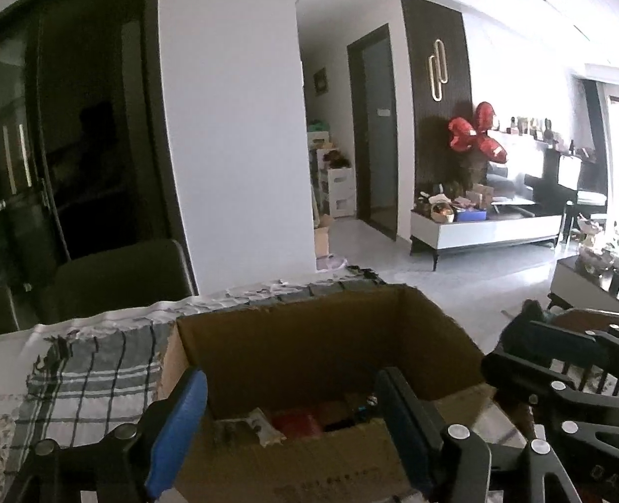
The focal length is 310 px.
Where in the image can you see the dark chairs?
(117, 279)

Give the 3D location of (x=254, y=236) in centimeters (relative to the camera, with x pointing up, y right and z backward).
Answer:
(7.2, -25.3, -139.0)

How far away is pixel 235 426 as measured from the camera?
284 millimetres

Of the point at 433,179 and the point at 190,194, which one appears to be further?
the point at 433,179

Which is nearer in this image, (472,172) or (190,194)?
(190,194)

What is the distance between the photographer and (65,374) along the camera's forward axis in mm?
361

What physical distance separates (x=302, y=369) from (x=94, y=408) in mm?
310

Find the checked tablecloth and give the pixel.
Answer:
[97,378]

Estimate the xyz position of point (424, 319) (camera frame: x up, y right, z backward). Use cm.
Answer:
(-6.1, 10.8, -26.5)

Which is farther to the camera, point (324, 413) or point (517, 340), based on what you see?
point (517, 340)

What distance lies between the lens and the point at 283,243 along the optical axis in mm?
1449

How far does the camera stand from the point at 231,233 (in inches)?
53.24

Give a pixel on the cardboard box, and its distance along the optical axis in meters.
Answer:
[295,472], 0.148 meters

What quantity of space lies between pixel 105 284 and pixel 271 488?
24.90 inches

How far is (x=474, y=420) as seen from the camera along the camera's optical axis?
0.173 meters

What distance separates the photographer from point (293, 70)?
1.176 m

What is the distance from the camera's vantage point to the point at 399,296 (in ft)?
0.959

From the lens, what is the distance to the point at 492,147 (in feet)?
6.717

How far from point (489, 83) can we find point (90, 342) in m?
3.251

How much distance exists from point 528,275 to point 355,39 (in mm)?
2861
